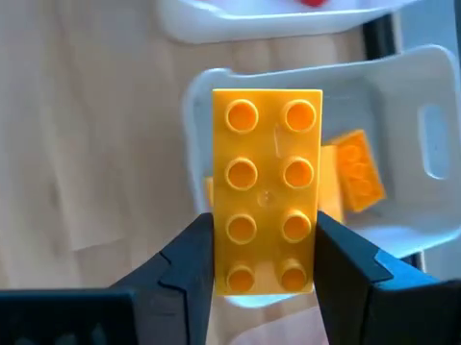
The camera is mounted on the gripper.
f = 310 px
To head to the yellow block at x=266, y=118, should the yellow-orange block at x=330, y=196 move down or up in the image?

up

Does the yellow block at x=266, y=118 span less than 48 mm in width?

Yes.

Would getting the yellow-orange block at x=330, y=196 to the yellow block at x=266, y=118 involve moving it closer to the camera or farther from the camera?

closer

